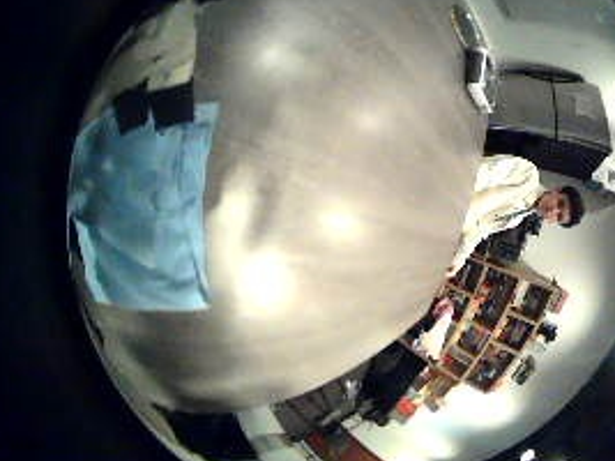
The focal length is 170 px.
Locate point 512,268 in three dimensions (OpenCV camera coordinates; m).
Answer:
(1.997, 0.489, 0.909)

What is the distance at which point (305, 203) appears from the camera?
17.4 centimetres

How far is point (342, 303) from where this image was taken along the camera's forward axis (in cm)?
24.3

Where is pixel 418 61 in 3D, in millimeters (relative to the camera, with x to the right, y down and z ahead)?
(137, -258, 147)

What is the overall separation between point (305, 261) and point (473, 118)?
52.9 cm

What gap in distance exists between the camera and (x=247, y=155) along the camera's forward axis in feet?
0.460

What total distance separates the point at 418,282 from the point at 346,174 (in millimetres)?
327

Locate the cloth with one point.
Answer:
[148,201]

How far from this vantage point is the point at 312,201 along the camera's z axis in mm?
175

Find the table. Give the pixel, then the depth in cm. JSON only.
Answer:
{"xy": [328, 178], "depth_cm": 17.3}

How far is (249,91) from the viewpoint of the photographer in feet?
0.393

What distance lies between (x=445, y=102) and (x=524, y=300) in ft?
6.973

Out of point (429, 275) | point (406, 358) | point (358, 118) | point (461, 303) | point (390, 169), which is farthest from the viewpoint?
point (406, 358)

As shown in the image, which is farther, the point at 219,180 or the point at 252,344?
the point at 252,344

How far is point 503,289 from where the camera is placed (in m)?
0.953

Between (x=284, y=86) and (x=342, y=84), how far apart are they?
60 millimetres

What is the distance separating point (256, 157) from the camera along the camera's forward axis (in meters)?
0.143

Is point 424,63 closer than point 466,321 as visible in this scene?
Yes

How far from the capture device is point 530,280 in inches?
24.78
